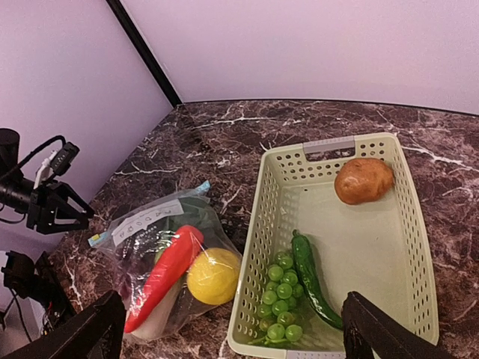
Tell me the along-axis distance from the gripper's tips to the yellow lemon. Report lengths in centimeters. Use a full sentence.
Looking down the gripper's axis, the fingertips are behind the yellow lemon by 15.8 cm.
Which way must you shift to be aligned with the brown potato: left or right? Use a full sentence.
With respect to the fingers, the brown potato is located on the right.
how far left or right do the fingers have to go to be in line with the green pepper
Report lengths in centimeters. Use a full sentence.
The sideways correction needed to align the end effector with the green pepper is 9.1 cm to the right.
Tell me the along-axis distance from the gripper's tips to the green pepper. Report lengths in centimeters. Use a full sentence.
The along-axis distance from the fingertips to the green pepper works out to 19.3 cm.
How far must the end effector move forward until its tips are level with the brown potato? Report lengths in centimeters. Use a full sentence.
To be level with the brown potato, the gripper must still advance 23.0 cm.
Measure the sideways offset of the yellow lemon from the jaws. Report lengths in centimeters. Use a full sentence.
Lining my fingers up with the yellow lemon takes a sideways move of 2.6 cm to the left.
